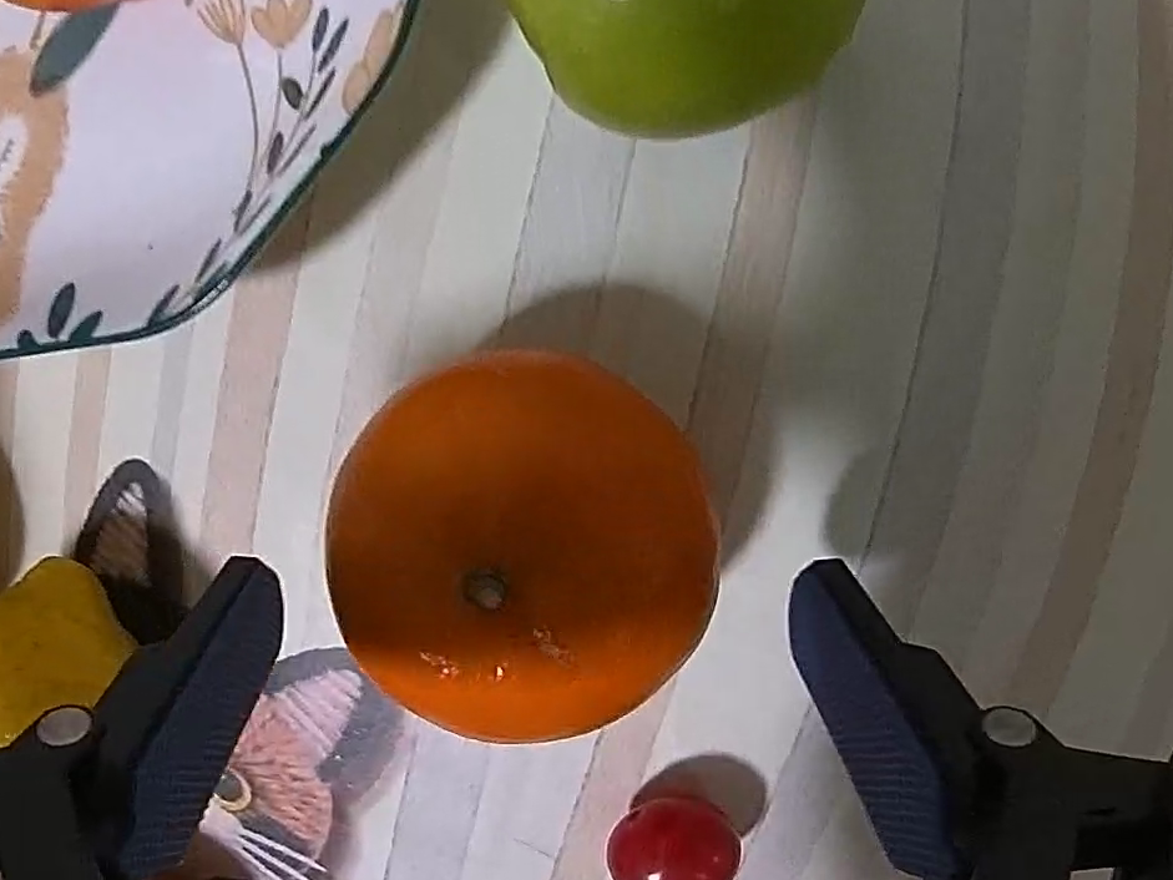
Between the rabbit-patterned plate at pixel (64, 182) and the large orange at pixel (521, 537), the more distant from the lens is the rabbit-patterned plate.
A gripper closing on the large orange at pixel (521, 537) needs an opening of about 57 mm.
